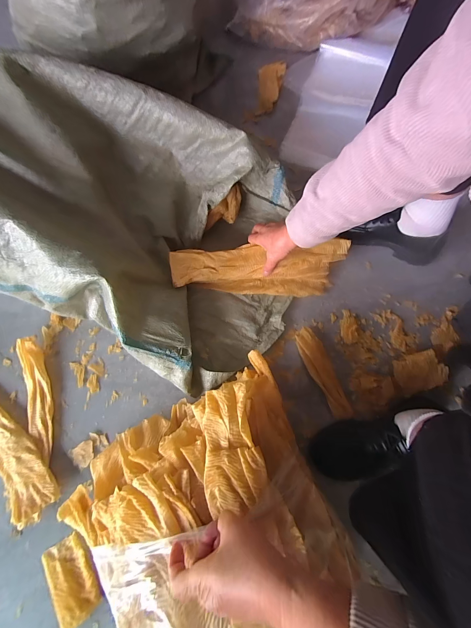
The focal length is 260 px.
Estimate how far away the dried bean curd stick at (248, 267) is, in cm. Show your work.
Endpoints: (170, 268), (346, 257)
Real span ≈ 37.7 cm
Span in pixels = √((346 − 170)² + (268 − 257)²) = 176 px
Depth = focal length × real span / span in pixels = 260 × 37.7 / 176 = 55.7 cm
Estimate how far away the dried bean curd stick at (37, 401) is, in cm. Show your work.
Endpoints: (29, 336), (48, 465)
Real span ≈ 25.9 cm
Span in pixels = √((48 − 29)² + (465 − 336)²) = 130 px
Depth = focal length × real span / span in pixels = 260 × 25.9 / 130 = 51.8 cm
